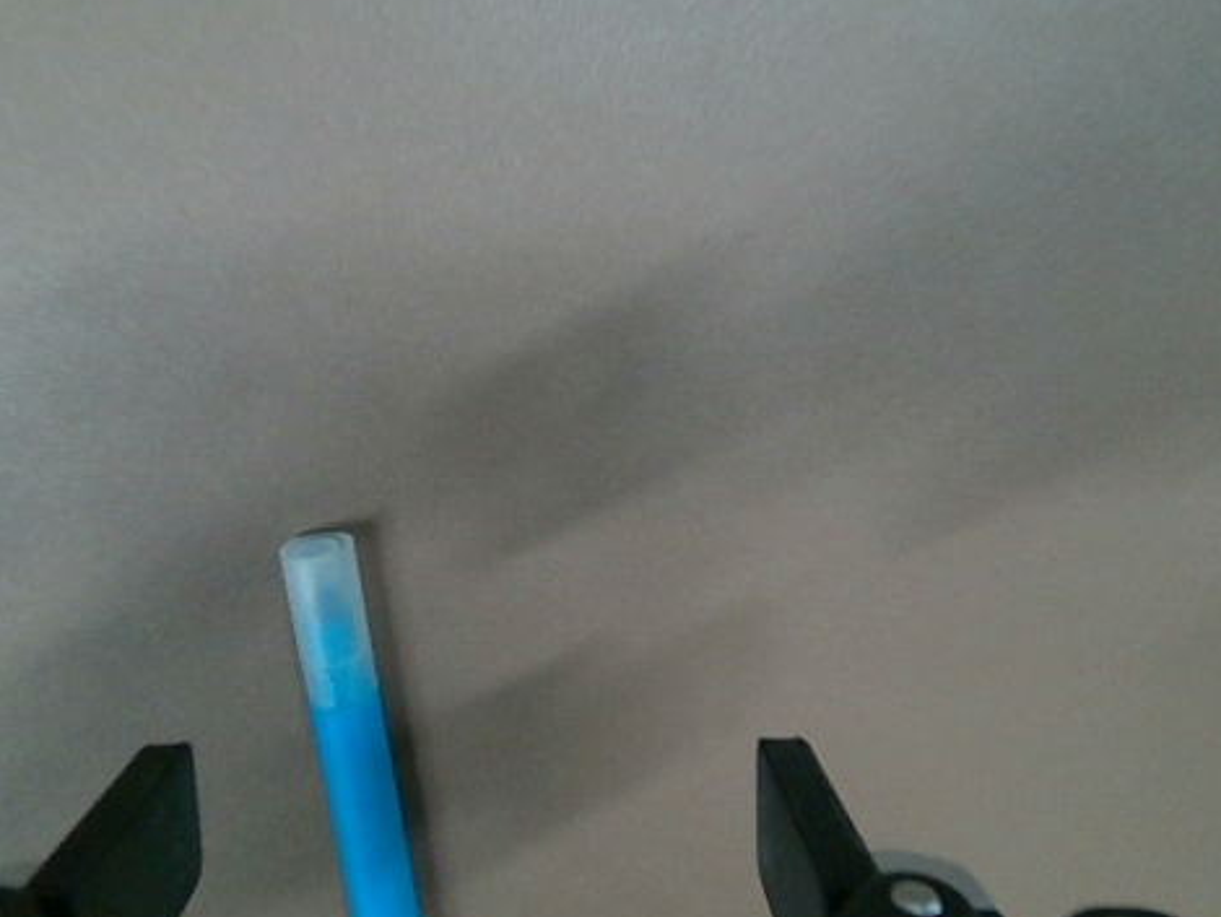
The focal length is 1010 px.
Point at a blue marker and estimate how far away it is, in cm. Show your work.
Position in the image: (320, 562)
Opposite edges: (325, 784), (394, 772)
Apparent size = √((394 - 325)² + (784 - 772)²) = 70 px
Real size ≈ 1.5 cm
Depth = focal length × real size / apparent size = 1010 × 1.5 / 70 = 21.6 cm
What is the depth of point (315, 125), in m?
0.194
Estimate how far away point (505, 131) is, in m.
0.196
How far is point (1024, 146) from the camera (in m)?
0.200
